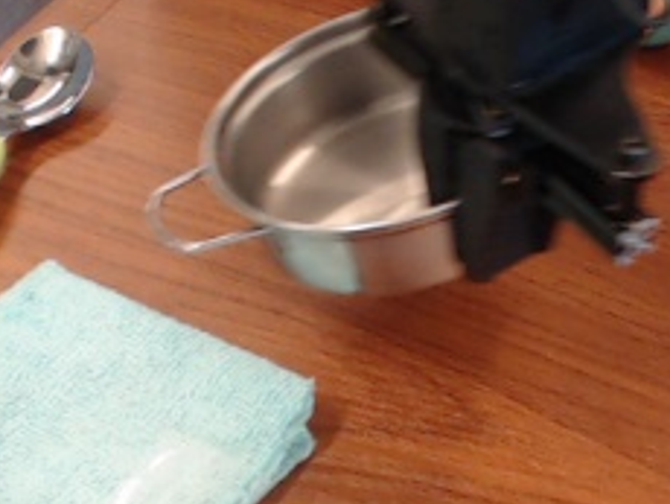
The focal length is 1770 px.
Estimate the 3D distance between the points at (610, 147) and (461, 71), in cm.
4.1
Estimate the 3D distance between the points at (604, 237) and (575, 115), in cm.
2.9
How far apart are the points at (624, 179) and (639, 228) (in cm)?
1.8
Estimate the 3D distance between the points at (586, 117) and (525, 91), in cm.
1.6
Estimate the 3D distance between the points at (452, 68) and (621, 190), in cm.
5.0
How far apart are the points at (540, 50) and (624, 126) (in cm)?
2.6
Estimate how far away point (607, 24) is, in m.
0.408
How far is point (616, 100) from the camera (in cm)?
40.2
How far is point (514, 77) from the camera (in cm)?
39.8
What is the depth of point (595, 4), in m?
0.400
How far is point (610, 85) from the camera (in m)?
0.405
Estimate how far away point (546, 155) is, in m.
0.415
